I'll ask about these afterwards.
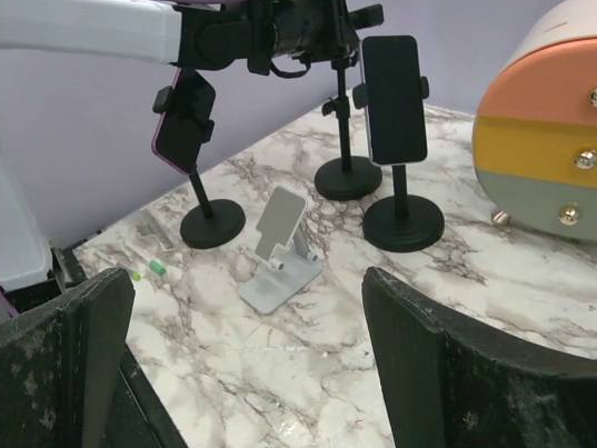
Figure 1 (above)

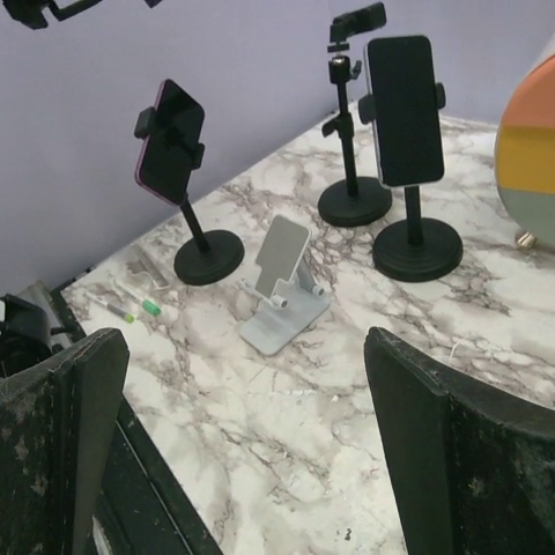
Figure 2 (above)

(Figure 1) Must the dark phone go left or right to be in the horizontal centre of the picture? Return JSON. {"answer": "left"}
